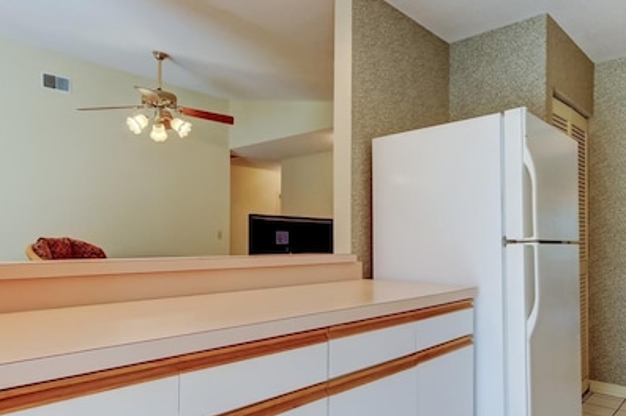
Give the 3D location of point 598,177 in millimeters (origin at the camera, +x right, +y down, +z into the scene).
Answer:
(2093, -221, 3168)

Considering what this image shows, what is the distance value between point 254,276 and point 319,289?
28 cm

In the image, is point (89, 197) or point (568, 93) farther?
point (89, 197)

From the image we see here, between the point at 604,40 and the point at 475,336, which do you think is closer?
the point at 475,336

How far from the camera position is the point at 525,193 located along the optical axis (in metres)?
1.72

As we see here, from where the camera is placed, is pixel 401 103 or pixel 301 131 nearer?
pixel 401 103

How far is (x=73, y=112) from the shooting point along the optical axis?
14.6 ft

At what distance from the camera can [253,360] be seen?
3.45 feet

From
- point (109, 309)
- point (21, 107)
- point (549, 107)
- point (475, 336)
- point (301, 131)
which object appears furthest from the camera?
point (301, 131)

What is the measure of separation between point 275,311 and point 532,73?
7.05 ft

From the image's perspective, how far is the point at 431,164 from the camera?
6.52 ft

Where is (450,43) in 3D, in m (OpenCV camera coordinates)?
(0.90, -1.07, 2.92)

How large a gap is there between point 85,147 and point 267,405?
13.7 feet

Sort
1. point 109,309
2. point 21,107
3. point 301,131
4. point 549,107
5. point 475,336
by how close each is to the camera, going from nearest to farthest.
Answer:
point 109,309, point 475,336, point 549,107, point 21,107, point 301,131

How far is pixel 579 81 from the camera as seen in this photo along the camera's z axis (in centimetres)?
294

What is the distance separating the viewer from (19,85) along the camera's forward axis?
4.13 meters

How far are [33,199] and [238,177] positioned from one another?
145 inches

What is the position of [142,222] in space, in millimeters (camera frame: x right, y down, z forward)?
(-1826, 172, 4899)

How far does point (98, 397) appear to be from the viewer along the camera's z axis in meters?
0.82

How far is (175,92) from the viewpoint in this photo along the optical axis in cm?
518

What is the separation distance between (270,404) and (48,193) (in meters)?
3.98

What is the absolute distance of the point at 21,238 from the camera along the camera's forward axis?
13.3 feet

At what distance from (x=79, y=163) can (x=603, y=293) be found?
15.4 feet
